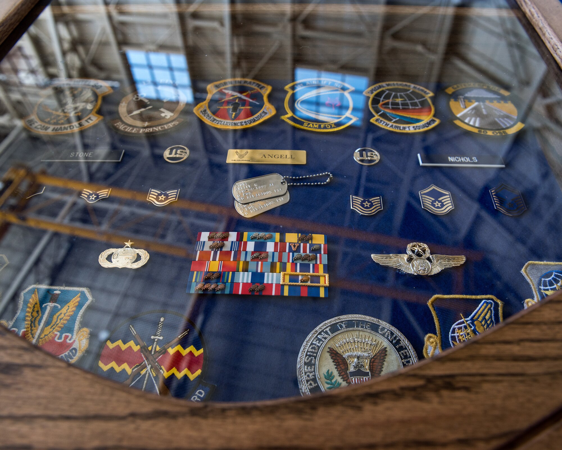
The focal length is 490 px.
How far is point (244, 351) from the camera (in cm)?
33.0
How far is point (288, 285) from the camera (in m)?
0.365
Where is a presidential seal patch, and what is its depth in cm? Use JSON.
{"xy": [350, 352], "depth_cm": 32.7}
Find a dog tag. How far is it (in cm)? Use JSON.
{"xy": [260, 205], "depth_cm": 40.3}
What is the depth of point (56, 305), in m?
0.350
